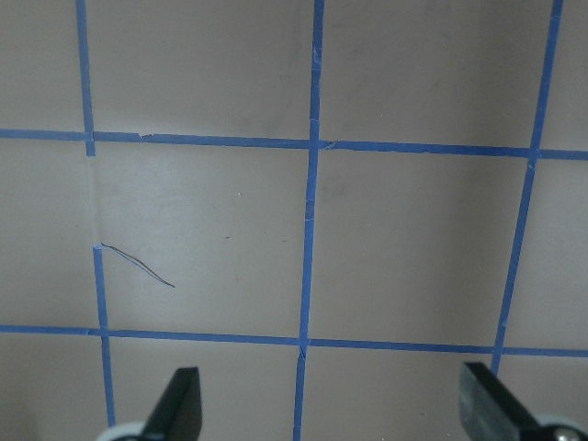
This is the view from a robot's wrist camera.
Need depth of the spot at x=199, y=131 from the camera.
I'd say 18.3 inches.
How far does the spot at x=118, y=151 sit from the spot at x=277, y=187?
Best guess: 7.1 inches.
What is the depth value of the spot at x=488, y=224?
That's 19.0 inches.
